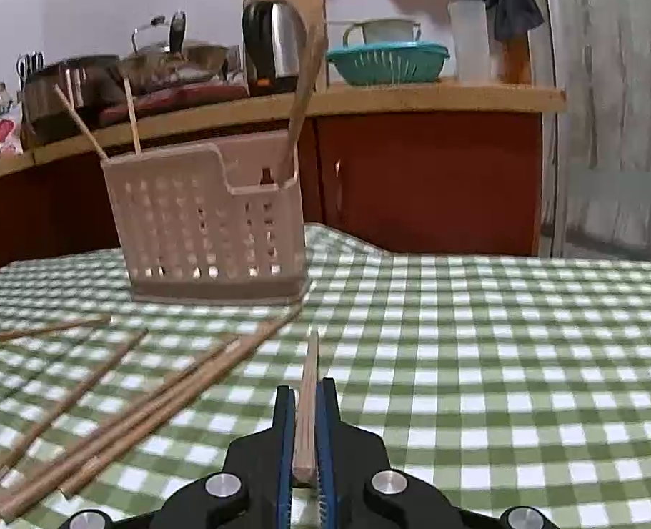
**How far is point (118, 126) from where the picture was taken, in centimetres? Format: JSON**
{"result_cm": 79.4}

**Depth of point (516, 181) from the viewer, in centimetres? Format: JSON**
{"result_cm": 65.5}

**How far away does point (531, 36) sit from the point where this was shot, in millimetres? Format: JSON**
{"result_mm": 1056}

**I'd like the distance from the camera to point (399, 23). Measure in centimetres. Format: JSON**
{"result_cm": 92.9}

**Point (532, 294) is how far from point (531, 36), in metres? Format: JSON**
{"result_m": 1.071}

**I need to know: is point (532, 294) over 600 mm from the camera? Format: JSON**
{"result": false}

